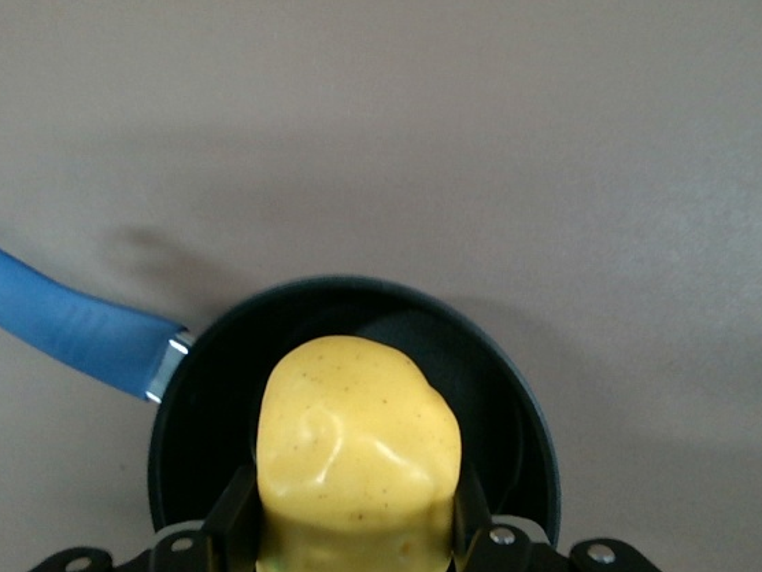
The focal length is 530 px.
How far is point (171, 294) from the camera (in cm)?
31.4
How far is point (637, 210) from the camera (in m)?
0.266
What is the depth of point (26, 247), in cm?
33.1
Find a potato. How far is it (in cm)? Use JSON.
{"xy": [358, 441], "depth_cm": 12.9}
